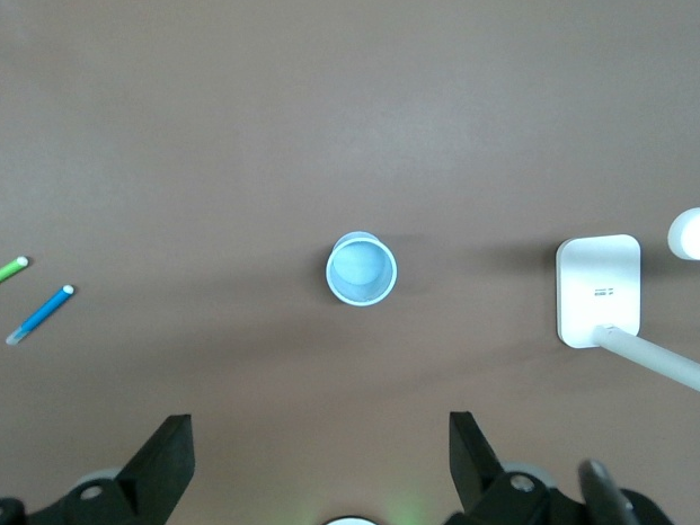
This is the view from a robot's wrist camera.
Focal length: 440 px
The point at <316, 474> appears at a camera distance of 710 millimetres.
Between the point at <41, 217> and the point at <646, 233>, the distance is 905 millimetres.
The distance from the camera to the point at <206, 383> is 685 millimetres.
